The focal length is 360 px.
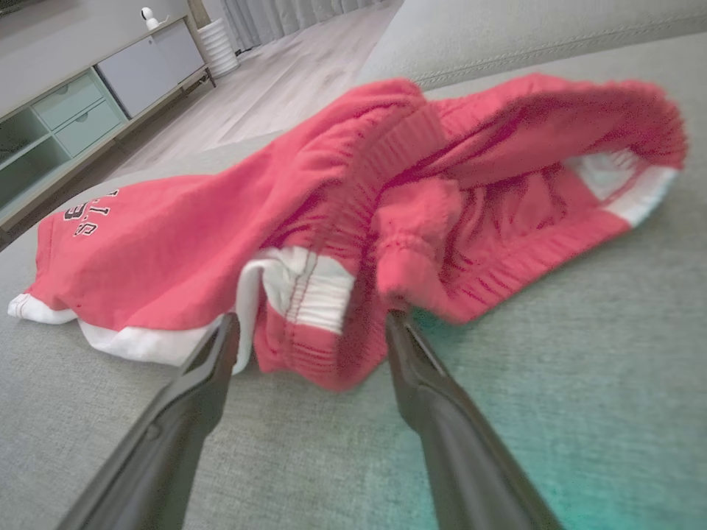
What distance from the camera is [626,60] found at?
9.58 inches

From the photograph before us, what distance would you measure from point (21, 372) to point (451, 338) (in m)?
0.244

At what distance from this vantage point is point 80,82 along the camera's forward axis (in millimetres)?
1788

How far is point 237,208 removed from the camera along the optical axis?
156 mm

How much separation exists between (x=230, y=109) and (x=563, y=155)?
2280 millimetres

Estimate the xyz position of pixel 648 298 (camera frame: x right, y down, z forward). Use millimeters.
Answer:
(88, 10, 117)

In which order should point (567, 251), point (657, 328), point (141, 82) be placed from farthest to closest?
1. point (141, 82)
2. point (567, 251)
3. point (657, 328)

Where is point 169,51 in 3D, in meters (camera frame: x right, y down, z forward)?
(-1.213, -1.416, 2.343)

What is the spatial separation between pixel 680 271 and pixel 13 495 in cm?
27.0

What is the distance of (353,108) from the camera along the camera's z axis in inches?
4.90

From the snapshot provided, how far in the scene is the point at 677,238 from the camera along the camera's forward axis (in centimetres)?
12.9

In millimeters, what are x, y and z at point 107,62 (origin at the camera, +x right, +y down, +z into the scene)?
(-1358, -1135, 1915)

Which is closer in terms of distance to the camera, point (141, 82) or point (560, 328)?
point (560, 328)

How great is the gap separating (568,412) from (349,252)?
7.4 cm

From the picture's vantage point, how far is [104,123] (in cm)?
190.5

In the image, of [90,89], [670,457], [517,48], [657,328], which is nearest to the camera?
[670,457]

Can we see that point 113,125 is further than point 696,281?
Yes

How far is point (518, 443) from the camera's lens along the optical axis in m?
0.098

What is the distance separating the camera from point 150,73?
7.192 ft

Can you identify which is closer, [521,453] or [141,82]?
[521,453]

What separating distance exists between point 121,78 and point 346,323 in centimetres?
254.4

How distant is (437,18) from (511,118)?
50.5 cm

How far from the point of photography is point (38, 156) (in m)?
1.667
